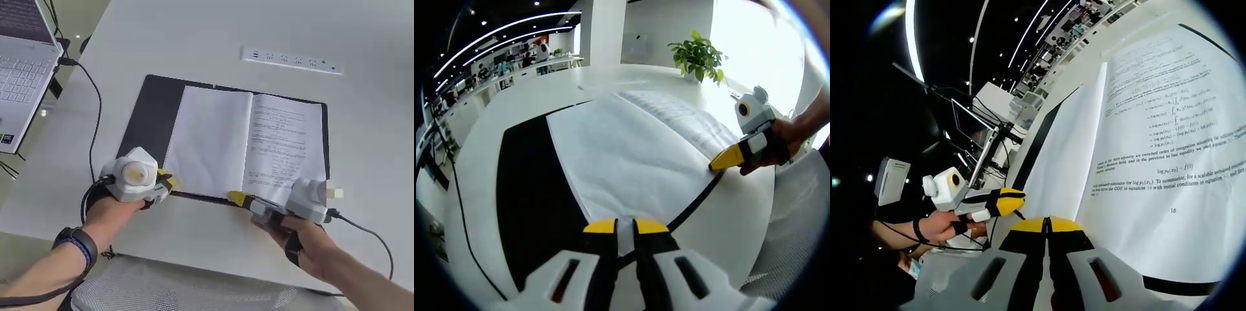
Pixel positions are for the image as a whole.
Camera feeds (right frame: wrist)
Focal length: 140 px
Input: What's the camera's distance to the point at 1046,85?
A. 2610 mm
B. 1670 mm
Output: A. 2610 mm
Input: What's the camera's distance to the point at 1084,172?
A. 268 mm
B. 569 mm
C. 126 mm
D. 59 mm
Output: C. 126 mm
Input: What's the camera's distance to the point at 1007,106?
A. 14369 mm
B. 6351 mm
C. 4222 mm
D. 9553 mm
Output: C. 4222 mm
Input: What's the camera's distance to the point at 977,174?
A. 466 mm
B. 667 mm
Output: A. 466 mm
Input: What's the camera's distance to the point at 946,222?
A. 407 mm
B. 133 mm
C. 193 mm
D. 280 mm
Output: C. 193 mm
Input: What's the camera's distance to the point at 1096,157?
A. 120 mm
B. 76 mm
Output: A. 120 mm
